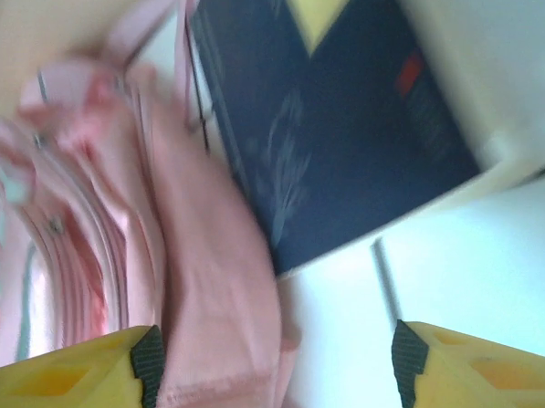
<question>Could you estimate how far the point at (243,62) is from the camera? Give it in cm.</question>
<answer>19.7 cm</answer>
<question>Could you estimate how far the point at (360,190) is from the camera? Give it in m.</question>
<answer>0.135 m</answer>
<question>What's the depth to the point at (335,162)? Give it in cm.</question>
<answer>14.4 cm</answer>
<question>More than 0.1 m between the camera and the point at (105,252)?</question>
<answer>yes</answer>
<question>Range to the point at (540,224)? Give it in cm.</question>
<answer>11.5 cm</answer>
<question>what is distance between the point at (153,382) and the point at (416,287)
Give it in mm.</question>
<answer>102 mm</answer>
